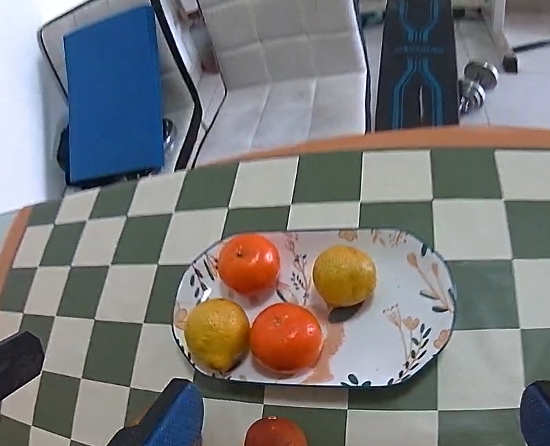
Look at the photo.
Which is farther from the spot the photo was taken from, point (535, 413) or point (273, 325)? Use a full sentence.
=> In terms of distance to the camera, between point (535, 413) and point (273, 325) the larger belongs to point (273, 325).
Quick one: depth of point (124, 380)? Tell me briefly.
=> Point (124, 380) sits 426 millimetres from the camera.
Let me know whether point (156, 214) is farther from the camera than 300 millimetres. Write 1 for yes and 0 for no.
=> 1
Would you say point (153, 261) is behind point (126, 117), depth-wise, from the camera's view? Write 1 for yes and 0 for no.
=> 0
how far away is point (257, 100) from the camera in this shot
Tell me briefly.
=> The photo places point (257, 100) at a depth of 1111 millimetres.
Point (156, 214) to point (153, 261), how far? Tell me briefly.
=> Going straight from point (156, 214) to point (153, 261) covers 71 millimetres.
